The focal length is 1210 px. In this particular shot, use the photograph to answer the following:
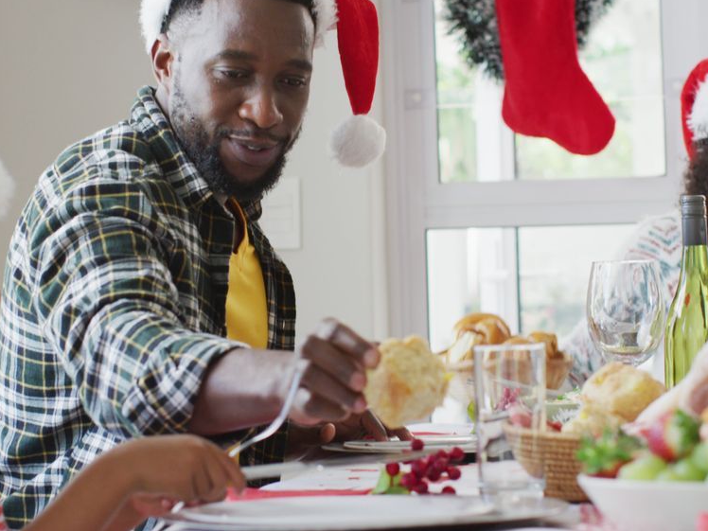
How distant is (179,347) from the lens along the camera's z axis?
1105mm

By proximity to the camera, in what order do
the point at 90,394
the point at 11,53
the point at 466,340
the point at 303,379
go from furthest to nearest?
1. the point at 11,53
2. the point at 466,340
3. the point at 90,394
4. the point at 303,379

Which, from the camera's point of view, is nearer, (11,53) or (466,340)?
(466,340)

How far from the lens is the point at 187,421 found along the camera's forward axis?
113 centimetres

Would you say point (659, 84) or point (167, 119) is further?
point (659, 84)

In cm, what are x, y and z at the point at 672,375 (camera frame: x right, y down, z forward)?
(38, 13, 147)

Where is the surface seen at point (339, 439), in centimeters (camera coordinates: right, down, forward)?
(-2, 24, 165)

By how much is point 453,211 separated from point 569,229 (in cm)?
31

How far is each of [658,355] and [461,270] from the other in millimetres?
1593

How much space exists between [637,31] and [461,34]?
459 mm

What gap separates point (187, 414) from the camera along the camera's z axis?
111 cm

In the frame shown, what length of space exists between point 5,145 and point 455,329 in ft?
5.05

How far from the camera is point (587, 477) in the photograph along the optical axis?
76 centimetres

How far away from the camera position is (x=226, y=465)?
0.94m

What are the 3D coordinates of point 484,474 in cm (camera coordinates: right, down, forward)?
(10, 16, 91)

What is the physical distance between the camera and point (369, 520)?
804 mm

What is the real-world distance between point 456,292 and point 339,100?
2.14 ft

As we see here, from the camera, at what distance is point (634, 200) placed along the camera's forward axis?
10.5ft

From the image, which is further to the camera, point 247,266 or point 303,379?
point 247,266

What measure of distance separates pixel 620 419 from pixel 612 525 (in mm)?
227

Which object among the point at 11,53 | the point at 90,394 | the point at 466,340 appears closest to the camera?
the point at 90,394

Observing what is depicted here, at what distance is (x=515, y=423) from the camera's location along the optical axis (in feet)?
2.97

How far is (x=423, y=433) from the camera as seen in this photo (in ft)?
5.47
